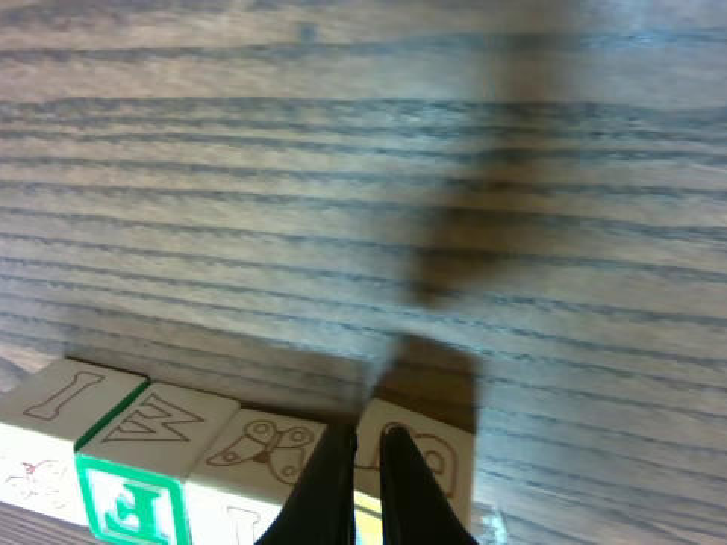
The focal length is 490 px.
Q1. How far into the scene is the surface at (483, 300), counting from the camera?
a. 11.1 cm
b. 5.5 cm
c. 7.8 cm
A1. a

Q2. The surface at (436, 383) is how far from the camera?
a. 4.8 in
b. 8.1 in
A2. a

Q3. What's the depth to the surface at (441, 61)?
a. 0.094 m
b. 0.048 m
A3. a

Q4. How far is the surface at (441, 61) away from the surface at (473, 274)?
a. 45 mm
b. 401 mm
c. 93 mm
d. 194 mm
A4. a

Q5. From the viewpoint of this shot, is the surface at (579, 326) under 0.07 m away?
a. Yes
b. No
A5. b

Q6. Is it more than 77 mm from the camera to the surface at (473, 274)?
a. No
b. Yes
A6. b

